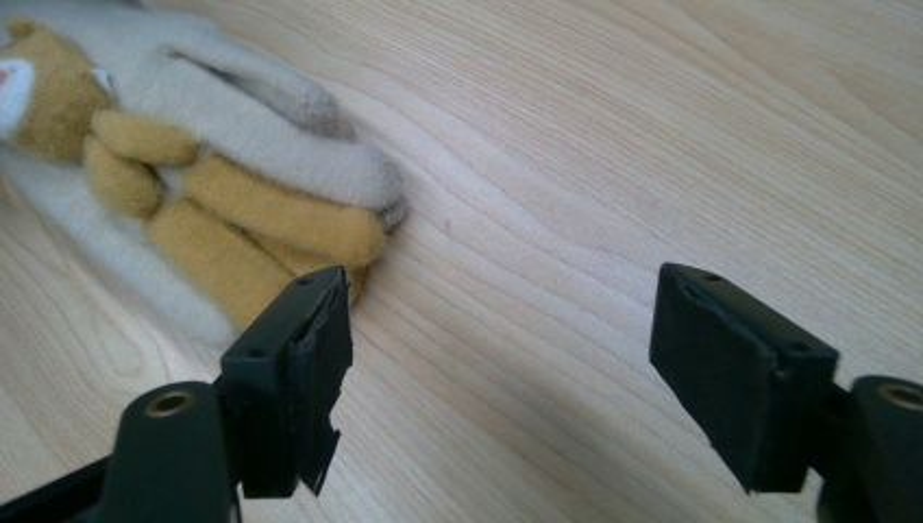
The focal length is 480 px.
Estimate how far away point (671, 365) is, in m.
0.091
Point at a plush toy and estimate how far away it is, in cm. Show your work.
Position in the image: (251, 216)
Opposite edges: (102, 264), (242, 49)
Apparent span = sqrt((242 - 102)**2 + (264 - 49)**2) = 257 px
Real span ~ 8.7 cm
Distance from the camera = focal length * real span / apparent span = 480 * 8.7 / 257 = 16.2 cm
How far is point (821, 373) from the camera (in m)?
0.063
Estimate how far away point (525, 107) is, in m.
0.185
